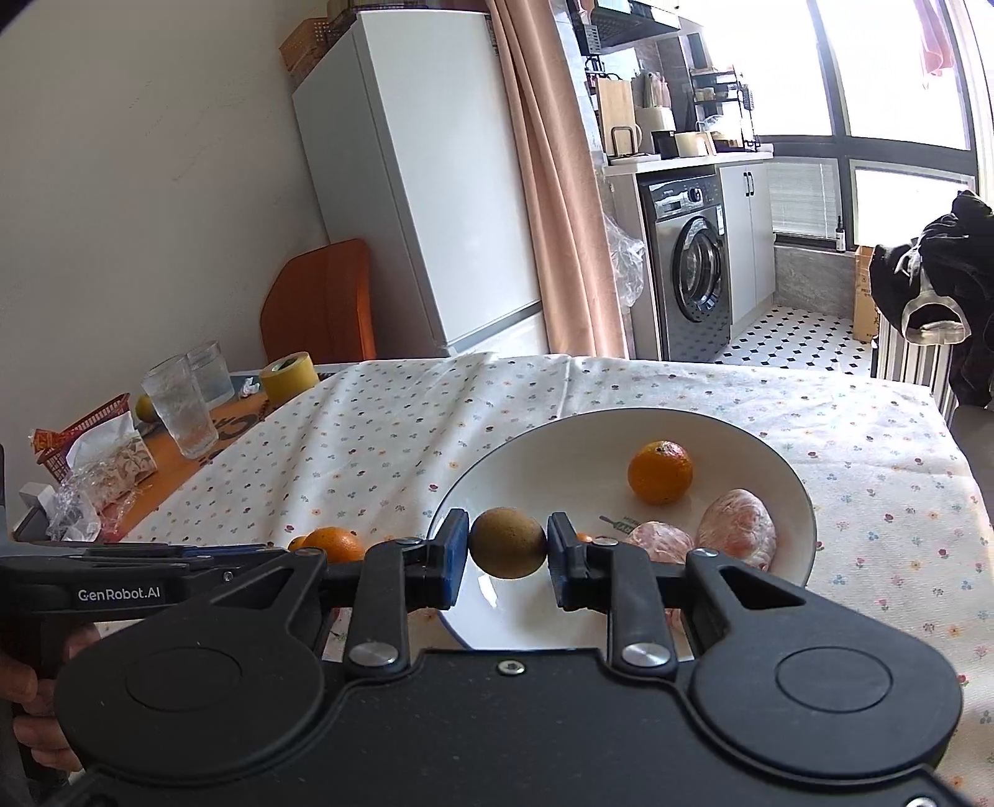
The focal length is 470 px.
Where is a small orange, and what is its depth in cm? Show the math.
Position in the image: (660, 472)
Endpoints: (638, 450), (683, 495)
Size in the image = √((683 − 638)² + (495 − 450)²) = 64 px
Actual size ≈ 3.8 cm
Depth = focal length × actual size / size in the image = 470 × 3.8 / 64 = 27.9 cm
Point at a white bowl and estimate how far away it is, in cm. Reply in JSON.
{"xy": [571, 464], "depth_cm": 30.5}
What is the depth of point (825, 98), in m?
1.59
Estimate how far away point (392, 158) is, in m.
0.89
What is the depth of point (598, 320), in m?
1.31
